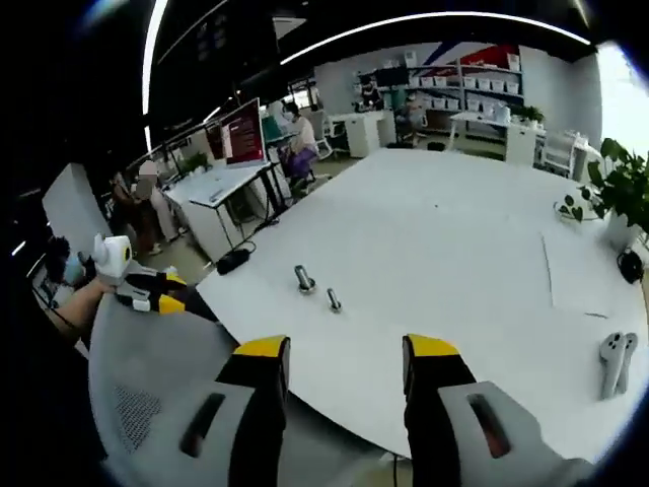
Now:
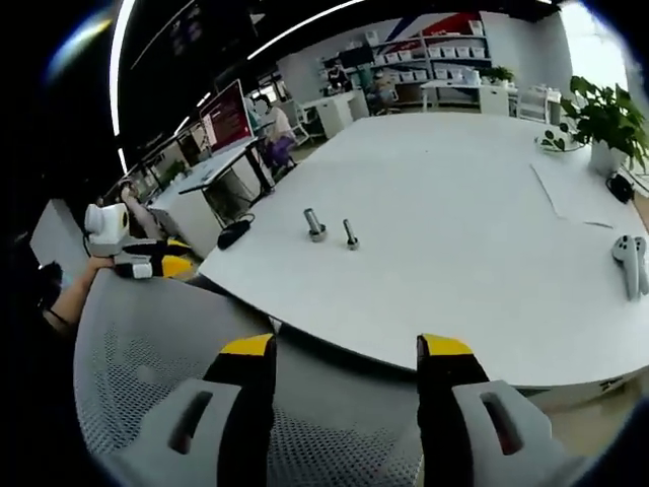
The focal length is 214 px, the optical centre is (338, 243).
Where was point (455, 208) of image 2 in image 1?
[446, 287]
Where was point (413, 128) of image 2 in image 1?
[430, 173]
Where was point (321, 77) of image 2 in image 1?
[355, 91]
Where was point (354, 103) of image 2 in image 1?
[382, 124]
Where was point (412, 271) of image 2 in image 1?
[381, 351]
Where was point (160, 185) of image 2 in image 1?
[180, 172]
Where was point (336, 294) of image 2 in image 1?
[309, 355]
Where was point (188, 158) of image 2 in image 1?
[213, 149]
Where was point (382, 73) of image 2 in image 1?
[415, 96]
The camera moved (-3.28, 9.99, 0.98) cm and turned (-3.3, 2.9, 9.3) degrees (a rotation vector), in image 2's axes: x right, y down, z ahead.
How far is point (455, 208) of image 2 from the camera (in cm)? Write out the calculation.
Match in image 1: (446, 287)
Lens distortion: too large to triangulate
Estimated depth ~ 37.3 cm
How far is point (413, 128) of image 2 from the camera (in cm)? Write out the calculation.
Match in image 1: (430, 173)
Lens distortion: too large to triangulate
Estimated depth ~ 77.3 cm
